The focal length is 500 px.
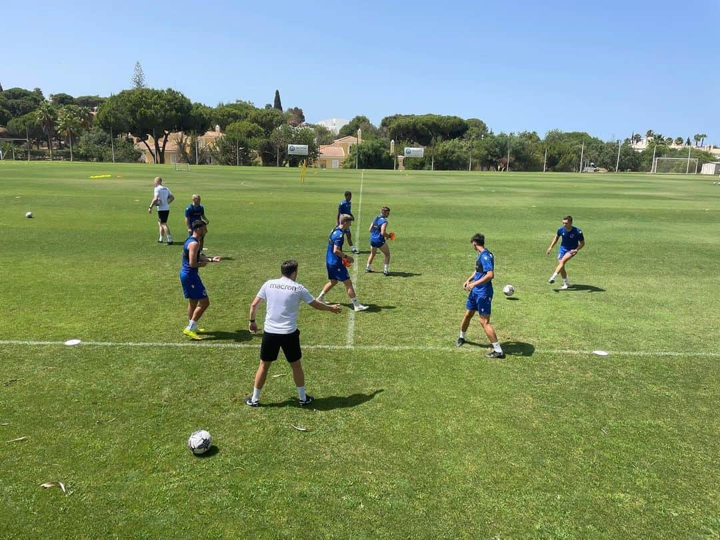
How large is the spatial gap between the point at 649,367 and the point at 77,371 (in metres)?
9.32

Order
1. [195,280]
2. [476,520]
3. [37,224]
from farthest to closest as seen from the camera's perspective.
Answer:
[37,224]
[195,280]
[476,520]

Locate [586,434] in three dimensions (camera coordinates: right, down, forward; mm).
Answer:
(2903, 2108, 6395)

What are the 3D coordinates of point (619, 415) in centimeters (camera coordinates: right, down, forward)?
(358, 200, 688)

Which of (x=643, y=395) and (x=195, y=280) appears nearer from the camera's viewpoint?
(x=643, y=395)

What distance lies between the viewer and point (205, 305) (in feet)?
30.2

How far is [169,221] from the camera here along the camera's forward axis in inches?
923

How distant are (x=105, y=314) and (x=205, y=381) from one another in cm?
423

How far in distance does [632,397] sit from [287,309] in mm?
5240

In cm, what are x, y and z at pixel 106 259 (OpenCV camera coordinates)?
(-790, -32, 1552)

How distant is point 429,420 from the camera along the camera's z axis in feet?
21.7

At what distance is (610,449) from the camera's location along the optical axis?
6086mm

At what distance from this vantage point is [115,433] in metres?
6.17

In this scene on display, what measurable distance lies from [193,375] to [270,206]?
22.7 m

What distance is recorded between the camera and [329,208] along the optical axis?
29.6 m

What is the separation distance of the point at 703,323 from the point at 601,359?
375 cm

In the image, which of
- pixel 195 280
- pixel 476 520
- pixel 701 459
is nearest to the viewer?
pixel 476 520

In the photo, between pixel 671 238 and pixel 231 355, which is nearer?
pixel 231 355

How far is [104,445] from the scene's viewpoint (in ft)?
19.4

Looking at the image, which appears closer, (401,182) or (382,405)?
(382,405)

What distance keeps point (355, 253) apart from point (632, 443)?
12.1 meters

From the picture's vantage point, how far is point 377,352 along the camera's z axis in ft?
28.9

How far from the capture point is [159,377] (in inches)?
301
